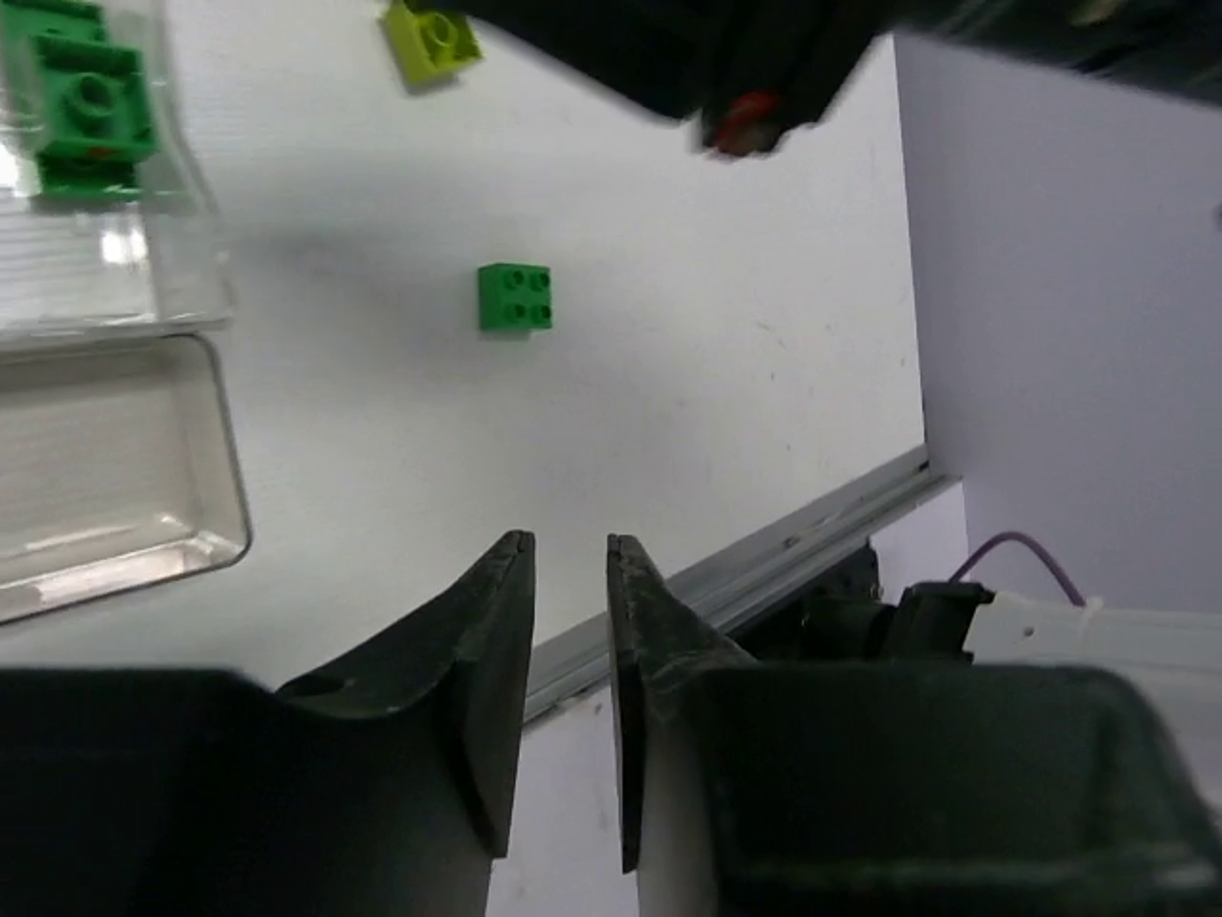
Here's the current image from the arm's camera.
- From the lime-yellow lego at x=434, y=46, is the dark green lego at x=516, y=291 down or up in the frame?
- Down
- In the robot's view, is the dark green lego at x=516, y=291 narrower than 0.06m?
- Yes
